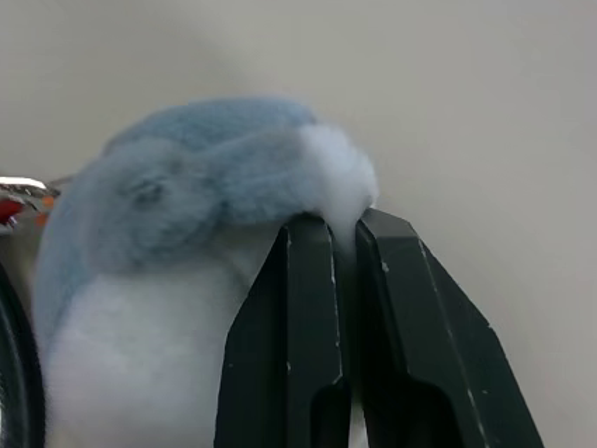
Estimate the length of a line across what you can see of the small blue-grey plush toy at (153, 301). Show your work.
True size: about 7.2 cm
Edges: (68, 430), (287, 100)
Apparent size = sqrt((287 - 68)^2 + (430 - 100)^2) = 396 px
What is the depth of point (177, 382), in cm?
8.4
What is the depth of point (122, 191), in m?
0.088
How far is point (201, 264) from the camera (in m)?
0.087
